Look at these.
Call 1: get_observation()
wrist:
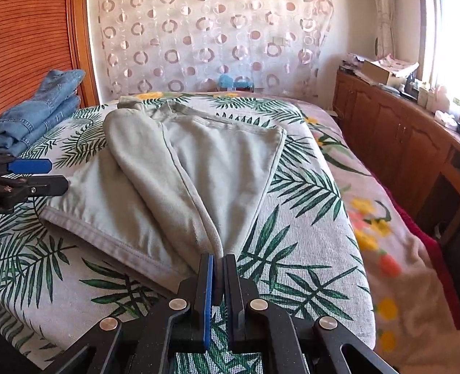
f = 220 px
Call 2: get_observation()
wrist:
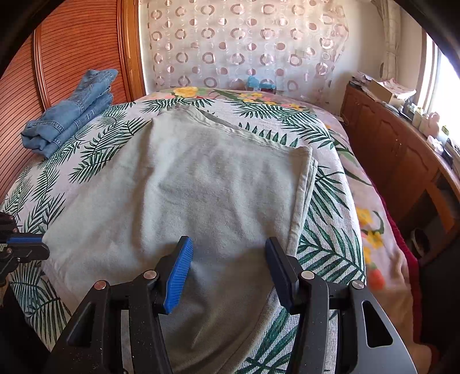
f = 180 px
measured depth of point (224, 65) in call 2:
1535 mm.
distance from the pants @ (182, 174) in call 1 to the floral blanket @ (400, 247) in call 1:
562 mm.
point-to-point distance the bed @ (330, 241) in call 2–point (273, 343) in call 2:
87 mm.
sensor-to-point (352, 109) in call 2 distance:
1325 mm.
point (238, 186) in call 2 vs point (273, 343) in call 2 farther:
Point (238, 186) in call 2.
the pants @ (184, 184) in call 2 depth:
154 mm.
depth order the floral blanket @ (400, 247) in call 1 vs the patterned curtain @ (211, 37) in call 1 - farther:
The patterned curtain.
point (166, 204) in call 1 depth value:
157 mm.
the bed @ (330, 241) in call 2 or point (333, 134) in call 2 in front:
The bed @ (330, 241) in call 2.
